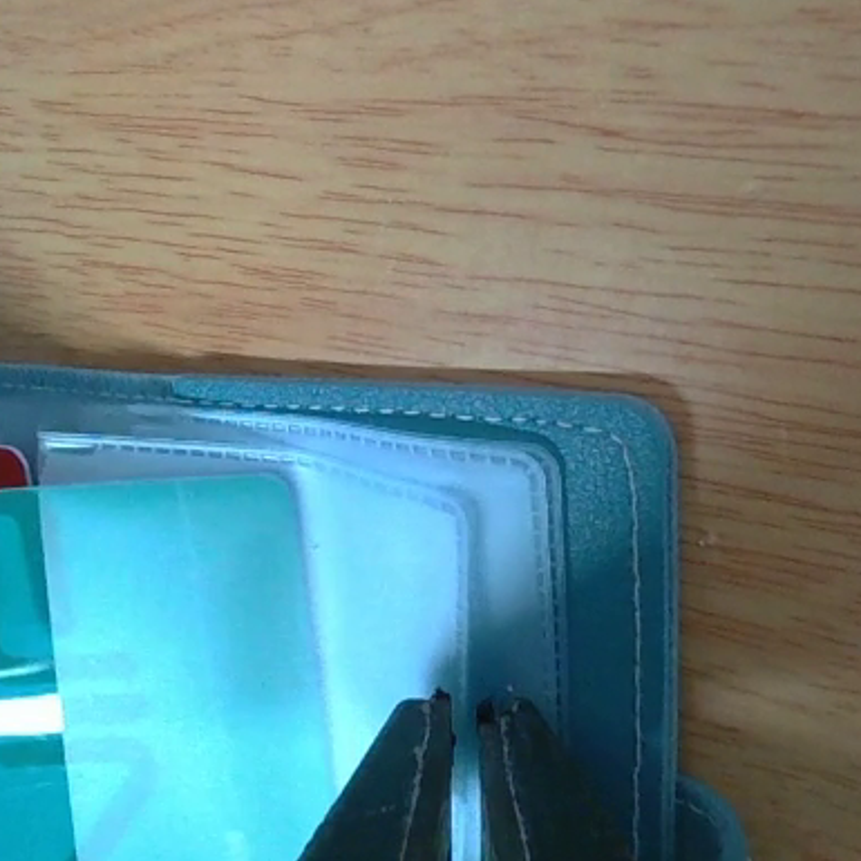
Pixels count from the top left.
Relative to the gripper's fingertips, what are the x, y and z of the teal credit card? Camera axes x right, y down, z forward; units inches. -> (-1.7, 0.2, 0.5)
